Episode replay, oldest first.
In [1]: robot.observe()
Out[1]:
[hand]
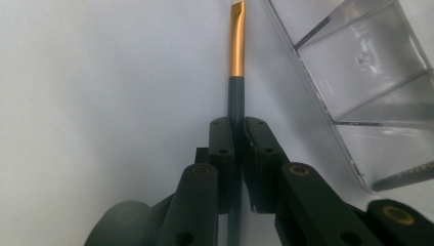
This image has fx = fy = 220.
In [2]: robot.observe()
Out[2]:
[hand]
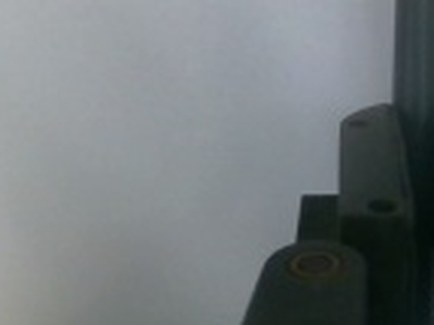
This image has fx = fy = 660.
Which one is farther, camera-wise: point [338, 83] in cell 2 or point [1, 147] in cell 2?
Point [1, 147] in cell 2.
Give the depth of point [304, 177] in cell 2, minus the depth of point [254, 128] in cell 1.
4.3 cm.
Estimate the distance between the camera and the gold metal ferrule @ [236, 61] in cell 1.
10.7 cm.
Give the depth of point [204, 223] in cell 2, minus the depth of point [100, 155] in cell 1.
2.2 cm.
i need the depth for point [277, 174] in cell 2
13.3 cm.
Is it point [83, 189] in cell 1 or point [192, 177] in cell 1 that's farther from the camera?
Point [83, 189] in cell 1.
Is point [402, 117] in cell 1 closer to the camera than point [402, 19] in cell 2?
Nope.
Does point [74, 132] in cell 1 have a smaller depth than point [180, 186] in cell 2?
Yep.
